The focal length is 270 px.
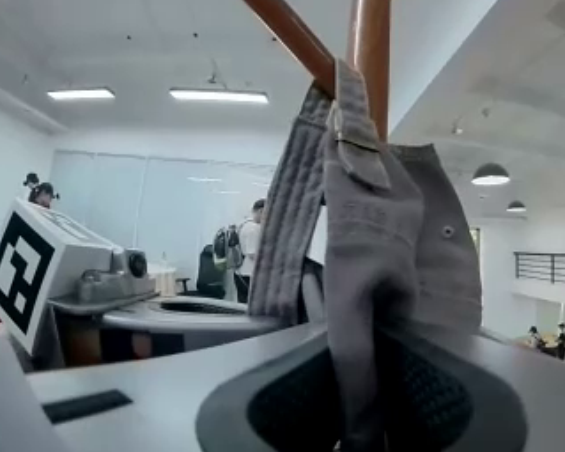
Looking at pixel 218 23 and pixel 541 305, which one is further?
pixel 541 305

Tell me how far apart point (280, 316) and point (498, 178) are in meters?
3.559

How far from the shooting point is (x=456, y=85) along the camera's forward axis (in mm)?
1088

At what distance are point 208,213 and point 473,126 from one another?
4243 mm

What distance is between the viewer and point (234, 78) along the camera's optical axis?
12.773ft

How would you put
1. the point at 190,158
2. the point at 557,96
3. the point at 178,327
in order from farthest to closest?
the point at 190,158 > the point at 557,96 > the point at 178,327

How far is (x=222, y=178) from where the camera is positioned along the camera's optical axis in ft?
13.784

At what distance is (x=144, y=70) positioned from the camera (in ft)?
12.497

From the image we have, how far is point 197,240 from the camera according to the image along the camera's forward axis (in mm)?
4163

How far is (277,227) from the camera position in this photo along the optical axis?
16.7cm

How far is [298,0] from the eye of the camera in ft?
7.593

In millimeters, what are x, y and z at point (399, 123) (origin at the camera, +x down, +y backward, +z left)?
(-725, -1663, -791)

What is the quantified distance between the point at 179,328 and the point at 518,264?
7.386 meters

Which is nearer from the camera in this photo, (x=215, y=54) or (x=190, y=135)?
(x=215, y=54)

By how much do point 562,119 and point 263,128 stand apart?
491.9cm

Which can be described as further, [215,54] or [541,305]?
[541,305]

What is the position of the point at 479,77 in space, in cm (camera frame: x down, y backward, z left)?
(-74.6, -96.0, -93.6)

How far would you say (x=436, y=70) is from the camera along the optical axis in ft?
3.427

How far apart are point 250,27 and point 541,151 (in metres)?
5.225

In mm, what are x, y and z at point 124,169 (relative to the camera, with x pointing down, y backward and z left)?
(-836, -4290, 2577)

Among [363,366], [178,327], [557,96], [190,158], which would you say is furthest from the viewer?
[190,158]

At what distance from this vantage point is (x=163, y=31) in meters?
2.994

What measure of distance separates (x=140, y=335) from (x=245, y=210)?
4.053 meters
